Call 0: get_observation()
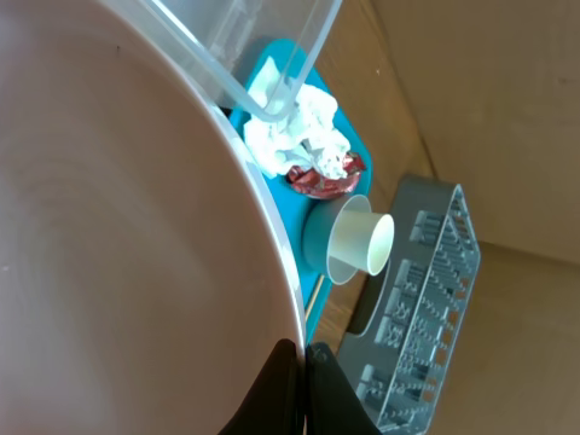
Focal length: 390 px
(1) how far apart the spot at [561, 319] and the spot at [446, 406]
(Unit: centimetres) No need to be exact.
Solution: ~39 cm
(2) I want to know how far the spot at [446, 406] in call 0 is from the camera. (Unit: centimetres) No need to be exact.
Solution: ~108 cm
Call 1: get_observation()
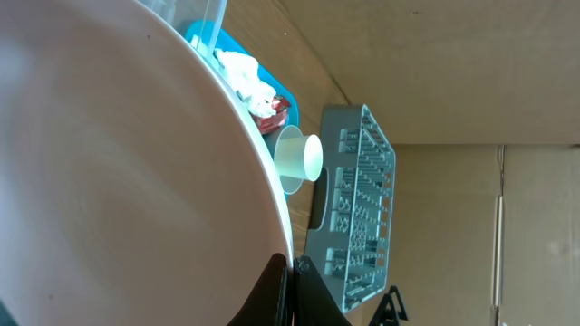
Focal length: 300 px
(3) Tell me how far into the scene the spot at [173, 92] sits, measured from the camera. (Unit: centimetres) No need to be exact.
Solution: ~11 cm
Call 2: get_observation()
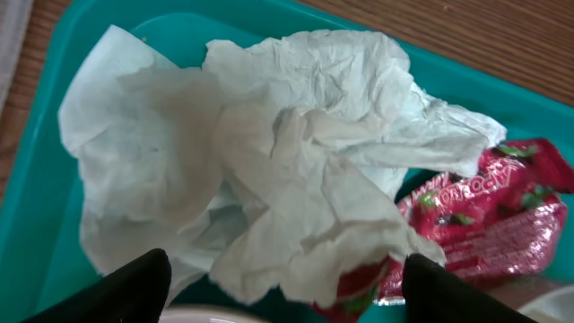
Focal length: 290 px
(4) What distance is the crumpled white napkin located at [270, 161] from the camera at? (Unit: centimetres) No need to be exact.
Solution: ~11 cm
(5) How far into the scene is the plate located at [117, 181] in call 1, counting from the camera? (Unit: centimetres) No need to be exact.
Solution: ~13 cm
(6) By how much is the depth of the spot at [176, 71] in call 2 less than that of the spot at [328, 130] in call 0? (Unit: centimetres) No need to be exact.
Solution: 34 cm
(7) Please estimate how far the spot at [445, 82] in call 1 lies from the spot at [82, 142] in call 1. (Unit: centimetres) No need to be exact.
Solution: ~80 cm
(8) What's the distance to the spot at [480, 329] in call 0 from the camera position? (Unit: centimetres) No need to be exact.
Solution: ~112 cm
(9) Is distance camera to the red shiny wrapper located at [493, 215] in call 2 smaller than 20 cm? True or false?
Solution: true
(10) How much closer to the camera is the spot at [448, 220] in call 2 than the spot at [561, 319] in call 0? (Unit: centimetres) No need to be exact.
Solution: 90 cm
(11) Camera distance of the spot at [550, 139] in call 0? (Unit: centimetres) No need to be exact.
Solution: ~62 cm
